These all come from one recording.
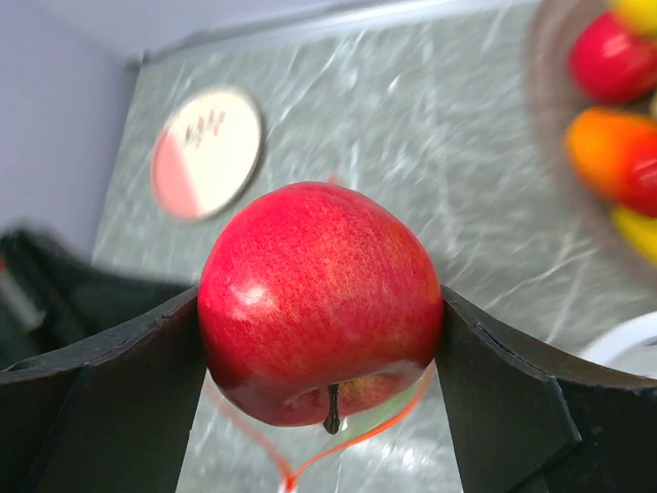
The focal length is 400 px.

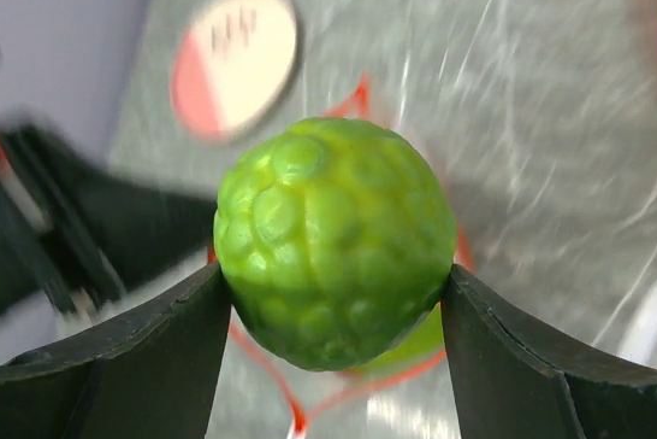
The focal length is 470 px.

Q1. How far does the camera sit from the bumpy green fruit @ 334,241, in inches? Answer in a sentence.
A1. The depth of the bumpy green fruit @ 334,241 is 4.4 inches.

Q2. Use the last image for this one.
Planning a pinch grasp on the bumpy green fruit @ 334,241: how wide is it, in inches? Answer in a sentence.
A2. A grasp on the bumpy green fruit @ 334,241 requires a jaw opening of about 2.6 inches.

